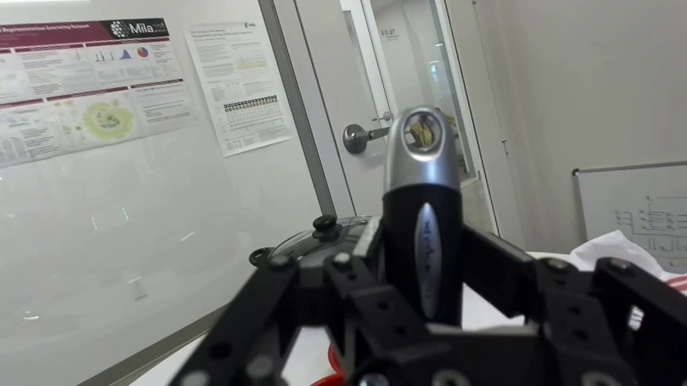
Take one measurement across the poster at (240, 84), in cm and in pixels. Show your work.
Real size ≈ 54.6 cm
Opposite edges: (222, 23), (260, 146)
Size in the image = √((260 - 222)² + (146 - 23)²) = 129 px
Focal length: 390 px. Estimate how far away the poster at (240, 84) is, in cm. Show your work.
Depth = focal length × real size / size in the image = 390 × 54.6 / 129 = 165.1 cm
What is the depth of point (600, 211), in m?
1.794
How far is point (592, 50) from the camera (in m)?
1.606
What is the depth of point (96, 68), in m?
1.444
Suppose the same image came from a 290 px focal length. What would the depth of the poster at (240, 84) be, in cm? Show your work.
Depth = focal length × real size / size in the image = 290 × 54.6 / 129 = 122.7 cm
